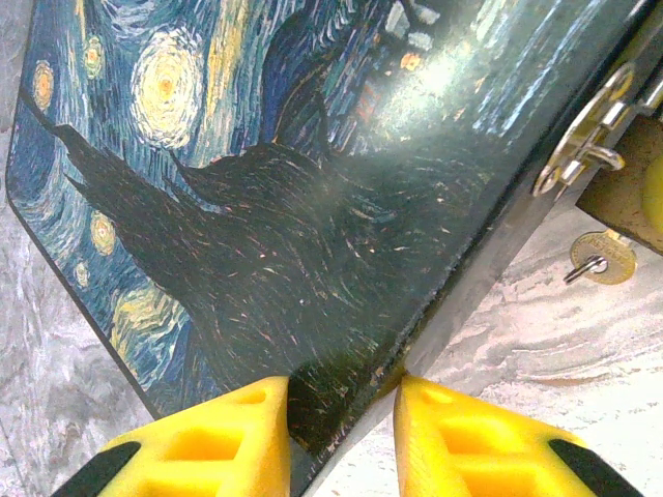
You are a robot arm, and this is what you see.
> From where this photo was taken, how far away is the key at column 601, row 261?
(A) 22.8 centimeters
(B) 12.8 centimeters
B
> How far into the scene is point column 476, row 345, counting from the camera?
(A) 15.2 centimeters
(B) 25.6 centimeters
A
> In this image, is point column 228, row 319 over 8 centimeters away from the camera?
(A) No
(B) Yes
B
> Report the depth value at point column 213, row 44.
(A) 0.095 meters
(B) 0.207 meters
A
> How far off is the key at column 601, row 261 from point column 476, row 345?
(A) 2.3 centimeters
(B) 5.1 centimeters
B
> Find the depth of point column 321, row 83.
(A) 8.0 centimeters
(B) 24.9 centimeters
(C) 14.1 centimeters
A
